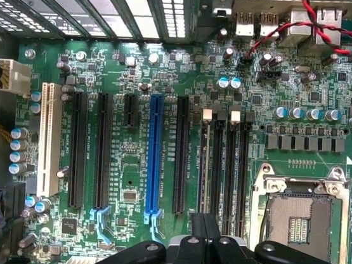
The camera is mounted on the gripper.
Compute the depth of point (137, 73) in camera coordinates. I need it in inches. Roughly is fine. Tell me briefly. Answer: The camera sees point (137, 73) at a depth of 8 in.
Depth of the open silver processor socket near (302, 218) from the viewer in inches? Roughly is fine. Use a full sentence. Answer: Relative to the camera, the open silver processor socket near (302, 218) sits at a depth of 8 in.
Please give distance of the open silver processor socket near (302, 218) from point (321, 87). I need it in inches. Roughly is fine. Use a full sentence. Answer: The direct distance between the open silver processor socket near (302, 218) and point (321, 87) works out to 4 in.
